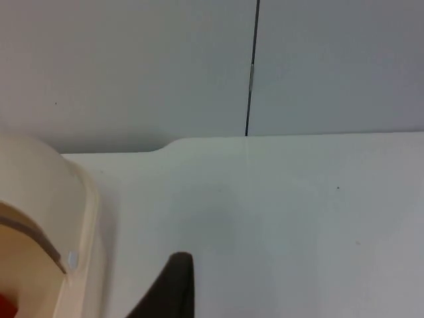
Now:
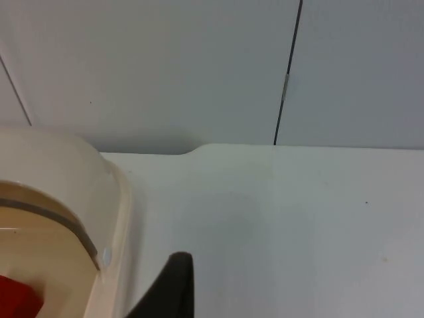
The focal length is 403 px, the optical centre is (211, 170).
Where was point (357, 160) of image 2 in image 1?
[328, 147]
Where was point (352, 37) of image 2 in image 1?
[312, 24]
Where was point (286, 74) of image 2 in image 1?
[251, 64]
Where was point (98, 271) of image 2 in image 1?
[64, 274]
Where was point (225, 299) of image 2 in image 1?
[201, 293]
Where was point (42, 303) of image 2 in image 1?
[16, 309]
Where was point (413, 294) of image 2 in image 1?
[386, 275]
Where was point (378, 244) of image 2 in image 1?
[351, 228]
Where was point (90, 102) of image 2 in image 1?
[56, 104]
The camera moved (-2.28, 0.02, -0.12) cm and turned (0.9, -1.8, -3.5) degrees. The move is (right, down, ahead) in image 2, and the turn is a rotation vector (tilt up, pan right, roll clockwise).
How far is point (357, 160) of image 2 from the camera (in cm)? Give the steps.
Same point in image 1: (328, 147)
Lens distortion: small
Corrected for the turn = (328, 147) rotated by (-0.9, 1.8, 3.5) degrees = (343, 161)
Shift in x = 343 - 357 = -14 px
Pixels from centre = 343 - 211 = 132 px
Depth = (focal length × move right - pixels from centre × move ahead) / shift = (403 × (-2.28) - 132 × (-0.12)) / (-14) = (-918.84 - (-15.84)) / (-14) = -903 / (-14) = 64.5 cm
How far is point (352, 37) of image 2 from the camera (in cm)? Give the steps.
Same point in image 1: (312, 24)
Lens distortion: small
Corrected for the turn = (312, 24) rotated by (-0.9, 1.8, 3.5) degrees = (334, 37)
Shift in x = 334 - 352 = -18 px
Pixels from centre = 334 - 211 = 123 px
Depth = (focal length × move right - pixels from centre × move ahead) / shift = (403 × (-2.28) - 123 × (-0.12)) / (-18) = (-918.84 - (-14.76)) / (-18) = -904.08 / (-18) = 50.2 cm
